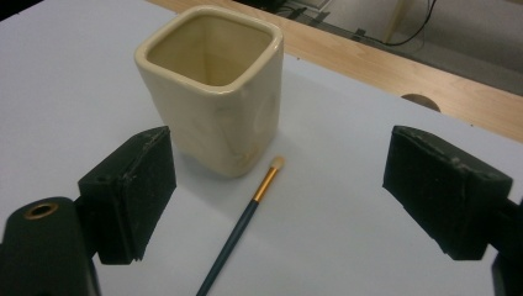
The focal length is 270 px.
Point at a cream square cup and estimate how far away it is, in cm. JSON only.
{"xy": [210, 59], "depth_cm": 23.6}
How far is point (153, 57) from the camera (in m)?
0.184
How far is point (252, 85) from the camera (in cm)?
16.4
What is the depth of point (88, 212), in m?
0.067
